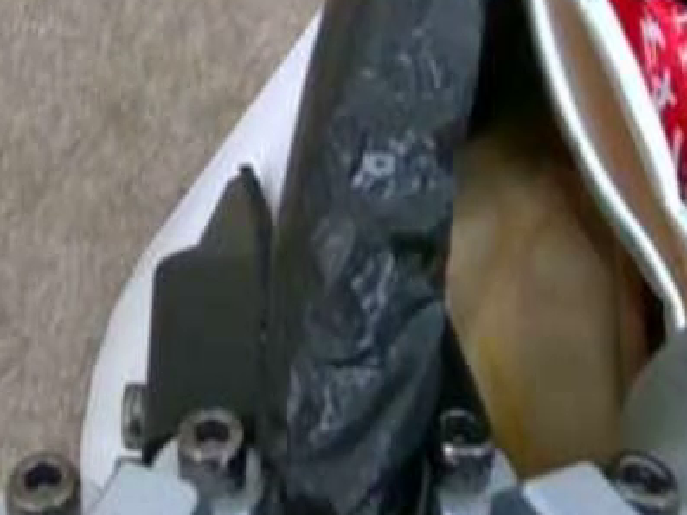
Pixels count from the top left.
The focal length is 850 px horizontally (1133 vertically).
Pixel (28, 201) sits 31.2 centimeters from the camera.
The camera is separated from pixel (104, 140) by 33.1 centimeters.
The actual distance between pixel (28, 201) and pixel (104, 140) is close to 3.7 centimeters.
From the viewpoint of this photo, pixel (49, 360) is 31.3 centimeters away.
